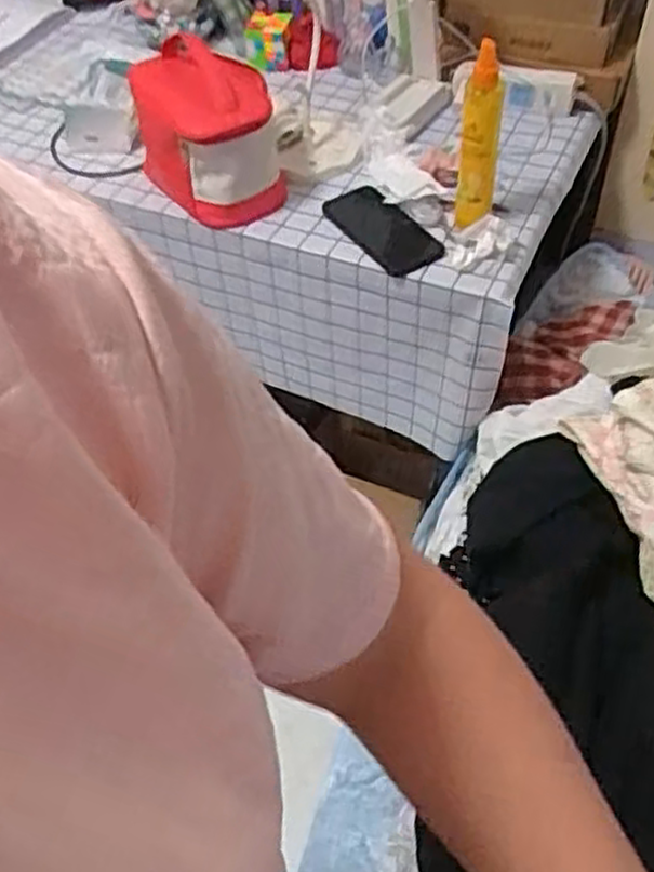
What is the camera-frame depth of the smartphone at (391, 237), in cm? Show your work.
Edge pixels: (340, 195), (425, 267)
Actual span parallel to the image plane ≈ 13.5 cm
Apparent span = √((425 − 340)² + (267 − 195)²) = 111 px
Focal length ≈ 830 px
Depth = focal length × actual span / apparent span = 830 × 13.5 / 111 = 100.9 cm
